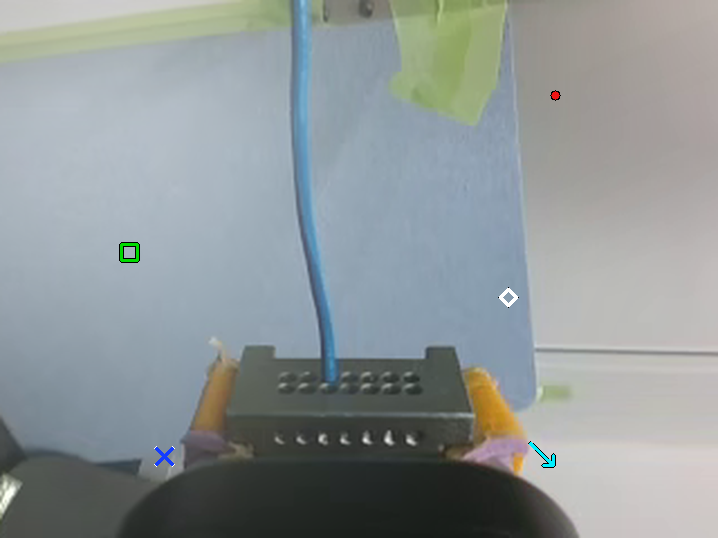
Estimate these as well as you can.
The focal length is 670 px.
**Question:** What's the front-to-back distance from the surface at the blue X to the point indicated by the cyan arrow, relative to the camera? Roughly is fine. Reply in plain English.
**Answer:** From the camera, the point indicated by the cyan arrow is more distant than the surface at the blue X by 190 mm.

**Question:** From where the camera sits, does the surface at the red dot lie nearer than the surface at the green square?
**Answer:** yes

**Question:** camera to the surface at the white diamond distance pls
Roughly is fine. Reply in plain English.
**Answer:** The depth at the surface at the white diamond is 724 mm.

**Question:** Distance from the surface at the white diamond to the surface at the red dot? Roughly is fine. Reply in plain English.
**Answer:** The distance of the surface at the red dot from the surface at the white diamond is about 223 mm.

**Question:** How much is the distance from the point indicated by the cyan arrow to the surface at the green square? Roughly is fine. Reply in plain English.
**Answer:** The distance of the point indicated by the cyan arrow from the surface at the green square is about 730 mm.

